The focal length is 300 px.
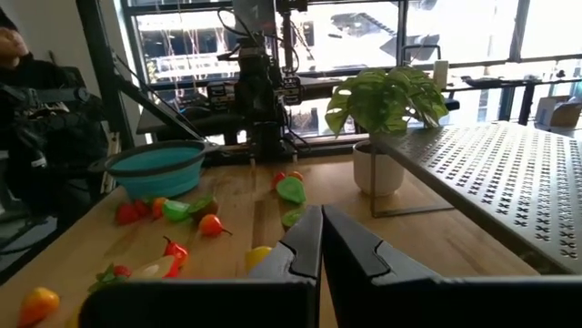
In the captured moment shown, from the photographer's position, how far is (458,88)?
2.370 meters

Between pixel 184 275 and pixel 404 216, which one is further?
pixel 404 216

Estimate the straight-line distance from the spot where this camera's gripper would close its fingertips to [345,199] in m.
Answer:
0.436

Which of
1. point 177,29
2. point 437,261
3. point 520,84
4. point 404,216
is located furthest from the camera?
point 177,29

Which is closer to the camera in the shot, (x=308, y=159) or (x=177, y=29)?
(x=308, y=159)

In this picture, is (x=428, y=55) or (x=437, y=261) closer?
(x=437, y=261)

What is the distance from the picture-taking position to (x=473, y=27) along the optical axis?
3704mm

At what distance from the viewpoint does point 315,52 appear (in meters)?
3.742

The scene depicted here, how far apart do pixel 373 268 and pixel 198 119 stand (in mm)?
1034

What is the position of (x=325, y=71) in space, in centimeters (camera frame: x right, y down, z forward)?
(35.9, -120.0, 380.2)

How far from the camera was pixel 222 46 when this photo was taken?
3.585 m

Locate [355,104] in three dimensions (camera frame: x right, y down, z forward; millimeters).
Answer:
(88, -91, 445)

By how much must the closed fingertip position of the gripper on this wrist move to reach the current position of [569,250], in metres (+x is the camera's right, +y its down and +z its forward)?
(0.143, 0.030, 0.055)

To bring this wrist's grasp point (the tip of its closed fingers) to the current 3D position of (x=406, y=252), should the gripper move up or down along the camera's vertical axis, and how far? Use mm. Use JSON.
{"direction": "down", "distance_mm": 97}

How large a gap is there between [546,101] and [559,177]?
15.156ft

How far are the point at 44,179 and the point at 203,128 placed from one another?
44.9 centimetres

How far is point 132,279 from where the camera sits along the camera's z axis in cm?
32.5

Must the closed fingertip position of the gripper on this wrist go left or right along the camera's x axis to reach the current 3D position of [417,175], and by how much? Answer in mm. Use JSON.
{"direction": "right", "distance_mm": 113}

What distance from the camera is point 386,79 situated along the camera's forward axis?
440 millimetres

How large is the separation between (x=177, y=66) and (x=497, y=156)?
155.01 inches

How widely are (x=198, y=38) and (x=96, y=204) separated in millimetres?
3481

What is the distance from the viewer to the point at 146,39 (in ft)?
11.612

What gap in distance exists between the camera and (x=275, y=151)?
0.755 metres

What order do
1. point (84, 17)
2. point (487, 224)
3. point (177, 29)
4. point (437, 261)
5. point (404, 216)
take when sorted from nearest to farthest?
point (487, 224) → point (437, 261) → point (404, 216) → point (84, 17) → point (177, 29)

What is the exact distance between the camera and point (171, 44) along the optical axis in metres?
3.568

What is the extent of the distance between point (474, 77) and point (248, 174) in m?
2.654

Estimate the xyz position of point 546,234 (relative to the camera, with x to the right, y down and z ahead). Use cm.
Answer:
(15.3, 4.3, 17.9)
